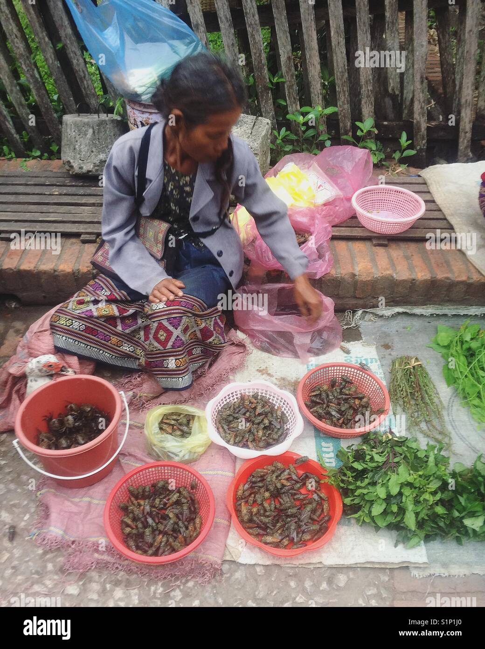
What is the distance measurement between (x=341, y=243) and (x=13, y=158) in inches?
114

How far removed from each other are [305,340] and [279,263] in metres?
0.49

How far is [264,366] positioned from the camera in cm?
294

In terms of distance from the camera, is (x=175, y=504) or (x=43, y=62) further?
(x=43, y=62)

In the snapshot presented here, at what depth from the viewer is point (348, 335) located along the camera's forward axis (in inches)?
124

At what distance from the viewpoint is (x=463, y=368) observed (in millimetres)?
2725

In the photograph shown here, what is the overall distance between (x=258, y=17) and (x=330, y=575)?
141 inches

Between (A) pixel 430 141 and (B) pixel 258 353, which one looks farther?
(A) pixel 430 141

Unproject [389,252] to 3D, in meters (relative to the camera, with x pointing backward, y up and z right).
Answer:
(-3.21, 0.47, 0.96)

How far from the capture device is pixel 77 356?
105 inches

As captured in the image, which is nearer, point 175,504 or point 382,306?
point 175,504

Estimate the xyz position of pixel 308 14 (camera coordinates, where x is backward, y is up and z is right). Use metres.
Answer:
(-3.47, 2.19, 0.47)

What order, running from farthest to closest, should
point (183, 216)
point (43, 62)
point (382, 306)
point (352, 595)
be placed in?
point (43, 62)
point (382, 306)
point (183, 216)
point (352, 595)

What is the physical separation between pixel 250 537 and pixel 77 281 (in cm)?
194

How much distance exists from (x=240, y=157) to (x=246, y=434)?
4.52ft

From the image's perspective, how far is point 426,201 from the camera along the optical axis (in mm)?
3516

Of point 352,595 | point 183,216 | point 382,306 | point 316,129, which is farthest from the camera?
point 316,129

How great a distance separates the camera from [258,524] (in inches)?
85.8

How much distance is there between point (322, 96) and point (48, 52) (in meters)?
2.17

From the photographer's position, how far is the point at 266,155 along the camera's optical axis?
3.62 meters

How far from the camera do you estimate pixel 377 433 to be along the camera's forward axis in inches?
93.7

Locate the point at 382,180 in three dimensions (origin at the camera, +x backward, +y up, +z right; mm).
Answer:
(-3531, 1029, 1005)
